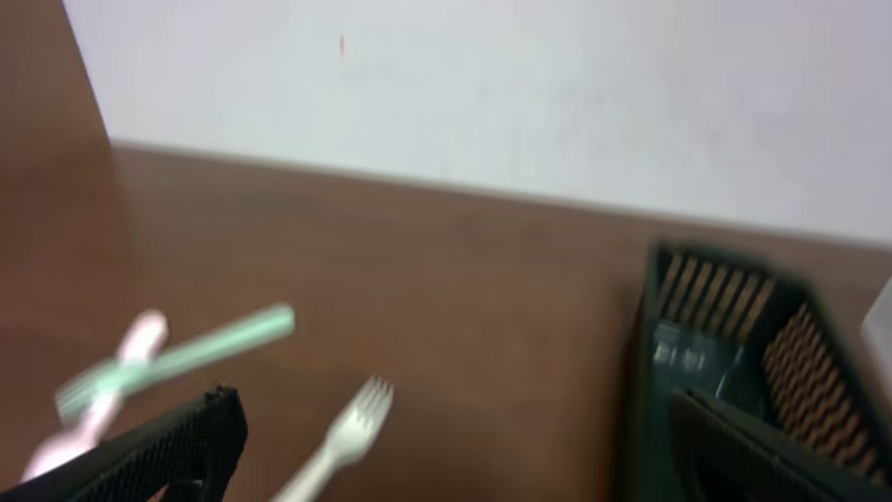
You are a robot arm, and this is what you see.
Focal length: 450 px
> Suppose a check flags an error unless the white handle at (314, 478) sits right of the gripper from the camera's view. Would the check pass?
no
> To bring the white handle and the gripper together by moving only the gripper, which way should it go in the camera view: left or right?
left
